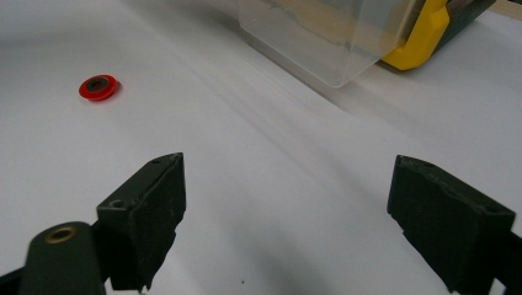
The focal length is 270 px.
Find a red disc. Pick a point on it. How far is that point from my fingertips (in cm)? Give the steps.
Where the fingertips would meet: at (281, 167), depth ~ 11.2 cm
Red disc: at (99, 87), depth ~ 22.1 cm
Forward = object depth - fingertip depth = 22.1 - 11.2 = 10.9 cm
Right of the fingertips ~ -14.3 cm
Down from the fingertips ~ -5.9 cm
Straight-line distance = sqrt(forward**2 + right**2 + down**2) = sqrt(10.9**2 + (-14.3)**2 + (-5.9)**2) = 18.9 cm
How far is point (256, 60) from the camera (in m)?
0.246
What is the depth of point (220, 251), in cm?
14.8
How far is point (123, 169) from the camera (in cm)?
18.2
